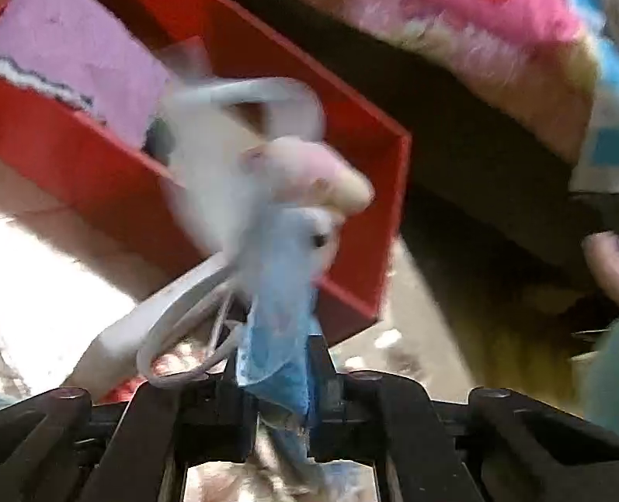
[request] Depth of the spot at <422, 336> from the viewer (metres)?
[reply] ~0.460 metres
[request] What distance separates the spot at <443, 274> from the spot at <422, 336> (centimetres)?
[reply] ~56.6 centimetres
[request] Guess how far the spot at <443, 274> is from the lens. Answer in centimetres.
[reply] ~100.6 centimetres
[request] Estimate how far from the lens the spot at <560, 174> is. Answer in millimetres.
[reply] ~732 millimetres
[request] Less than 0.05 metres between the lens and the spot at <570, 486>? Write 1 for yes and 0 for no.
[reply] 0
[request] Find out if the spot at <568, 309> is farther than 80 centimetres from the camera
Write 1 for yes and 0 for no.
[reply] 1
